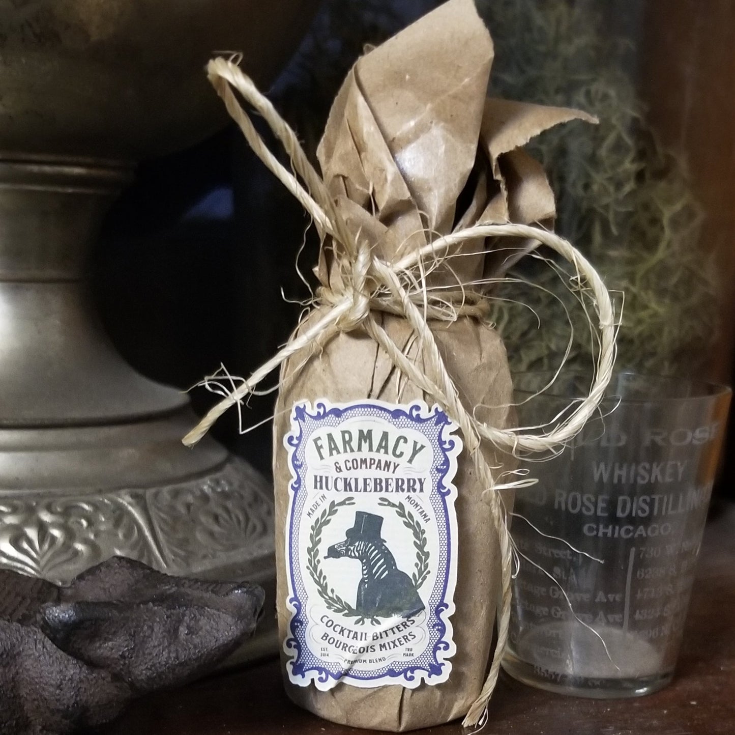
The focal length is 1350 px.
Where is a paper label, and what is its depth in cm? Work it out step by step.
Location: (370, 543)
Edges: (368, 685), (372, 402)
Size in pixels = sqrt((372 - 368)^2 + (685 - 402)^2) = 283 px
Actual size: about 4.7 cm
Depth = focal length * actual size / size in pixels = 1350 * 4.7 / 283 = 22.4 cm
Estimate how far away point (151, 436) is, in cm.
27.1
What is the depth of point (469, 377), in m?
0.224
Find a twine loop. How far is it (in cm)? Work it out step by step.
Location: (419, 310)
Edges: (219, 58), (507, 635)
Size in pixels = sqrt((507 - 219)^2 + (635 - 58)^2) = 645 px
Actual size: about 10.4 cm
Depth = focal length * actual size / size in pixels = 1350 * 10.4 / 645 = 21.8 cm
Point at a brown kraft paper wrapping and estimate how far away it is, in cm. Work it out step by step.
Location: (473, 518)
Edges: (403, 320), (411, 727)
Size in pixels = sqrt((411 - 403)^2 + (727 - 320)^2) = 407 px
Actual size: about 6.8 cm
Depth = focal length * actual size / size in pixels = 1350 * 6.8 / 407 = 22.6 cm
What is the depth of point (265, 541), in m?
0.272
